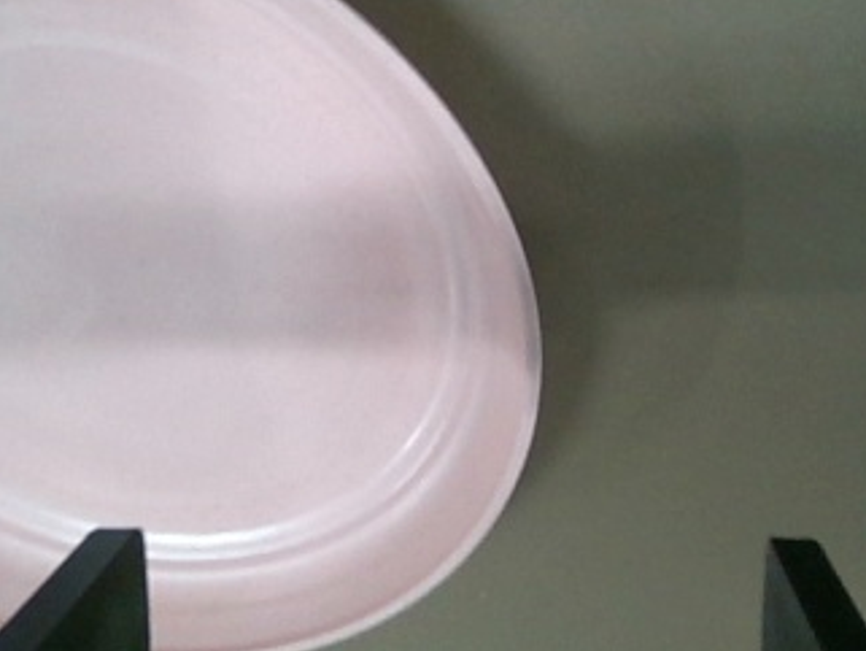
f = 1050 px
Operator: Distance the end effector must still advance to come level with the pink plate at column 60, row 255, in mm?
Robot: About 70 millimetres.
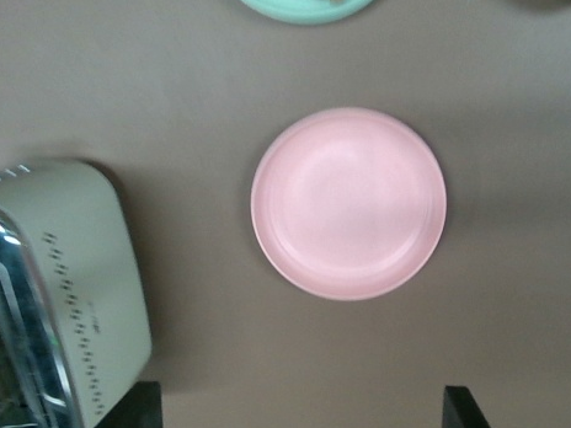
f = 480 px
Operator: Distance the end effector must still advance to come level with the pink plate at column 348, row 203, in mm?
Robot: About 346 millimetres.
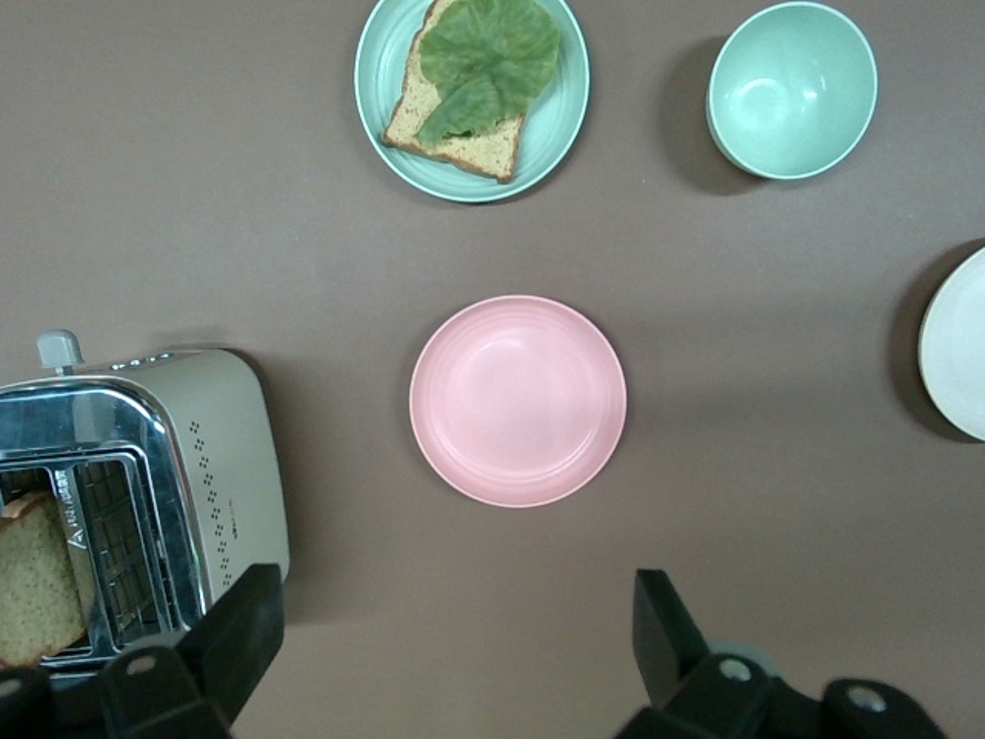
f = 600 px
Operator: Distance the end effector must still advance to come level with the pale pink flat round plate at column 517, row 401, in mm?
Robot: About 403 millimetres.
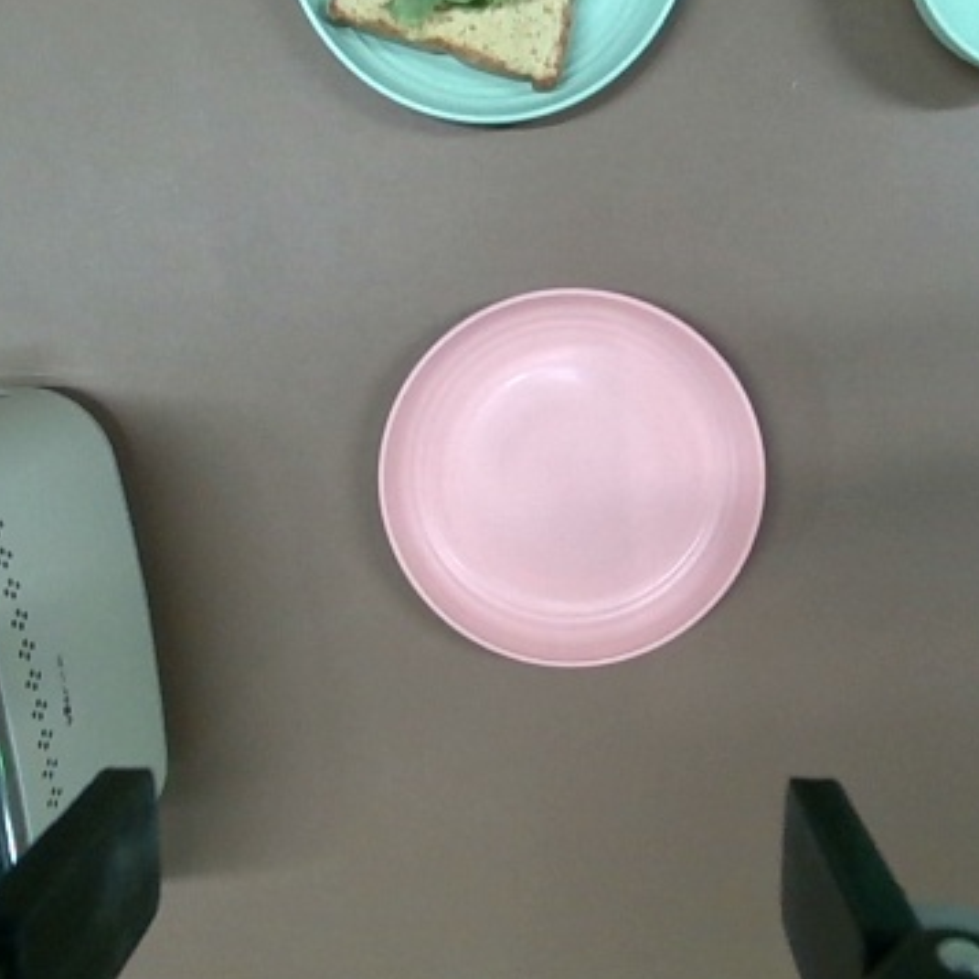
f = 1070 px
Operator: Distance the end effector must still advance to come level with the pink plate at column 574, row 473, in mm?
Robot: About 403 millimetres.
